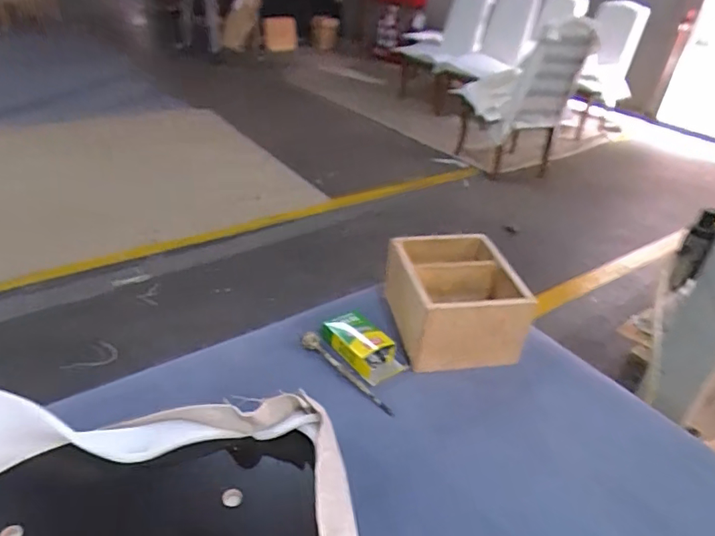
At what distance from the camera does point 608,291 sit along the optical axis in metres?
2.598

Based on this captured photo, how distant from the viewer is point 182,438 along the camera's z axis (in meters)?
0.615

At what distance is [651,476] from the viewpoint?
2.292 feet

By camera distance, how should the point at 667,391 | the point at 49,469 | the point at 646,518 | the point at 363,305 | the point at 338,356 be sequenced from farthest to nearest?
the point at 667,391
the point at 363,305
the point at 338,356
the point at 646,518
the point at 49,469

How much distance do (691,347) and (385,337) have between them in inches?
34.47

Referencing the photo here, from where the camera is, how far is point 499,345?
0.815 meters

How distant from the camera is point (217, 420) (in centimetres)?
63.4

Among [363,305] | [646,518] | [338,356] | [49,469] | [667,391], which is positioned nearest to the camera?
[49,469]

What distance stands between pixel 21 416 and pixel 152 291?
66.08 inches

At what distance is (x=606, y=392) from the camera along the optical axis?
80.1cm

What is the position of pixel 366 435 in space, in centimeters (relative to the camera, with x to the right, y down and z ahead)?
(1.3, 24.1, 73.0)

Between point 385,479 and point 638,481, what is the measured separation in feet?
1.141

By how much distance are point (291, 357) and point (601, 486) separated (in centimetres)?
49.5

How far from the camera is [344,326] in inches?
34.72

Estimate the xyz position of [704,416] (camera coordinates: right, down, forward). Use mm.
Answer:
(1063, 454, 1555)

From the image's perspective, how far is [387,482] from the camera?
674mm

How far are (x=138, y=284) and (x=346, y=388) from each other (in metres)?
1.726

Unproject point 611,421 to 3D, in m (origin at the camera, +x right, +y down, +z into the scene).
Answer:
(0.381, 0.230, 0.763)

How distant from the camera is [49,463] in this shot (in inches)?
22.52

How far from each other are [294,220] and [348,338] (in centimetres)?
201.6

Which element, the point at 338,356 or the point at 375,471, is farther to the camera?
the point at 338,356

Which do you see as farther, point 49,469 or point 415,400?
point 415,400
